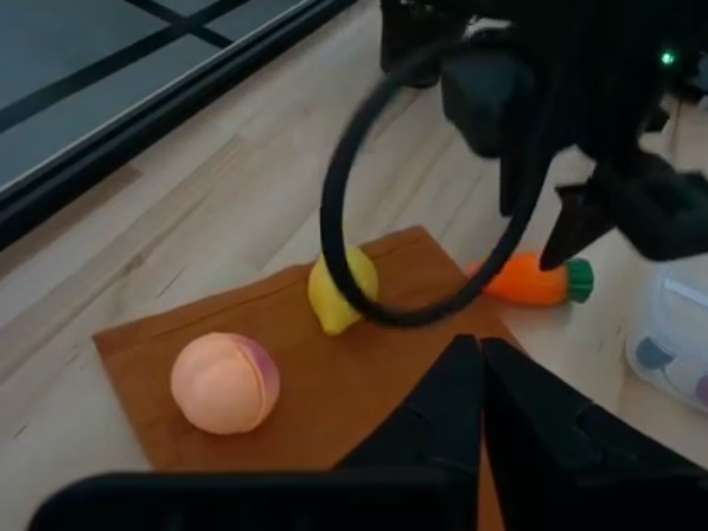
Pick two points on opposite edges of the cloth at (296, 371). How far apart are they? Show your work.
Real span ≈ 23.2 cm
Endpoints: (133, 428), (490, 305)
Apparent span = √((490 − 133)² + (428 − 305)²) = 378 px
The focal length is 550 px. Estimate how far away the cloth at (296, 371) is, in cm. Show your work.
Depth = focal length × real span ÷ apparent span = 550 × 23.2 ÷ 378 = 33.8 cm
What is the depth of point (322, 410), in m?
0.31
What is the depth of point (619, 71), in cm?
23.9
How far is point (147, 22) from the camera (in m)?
1.96
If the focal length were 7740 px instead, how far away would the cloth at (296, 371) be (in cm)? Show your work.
Depth = focal length × real span ÷ apparent span = 7740 × 23.2 ÷ 378 = 475.0 cm
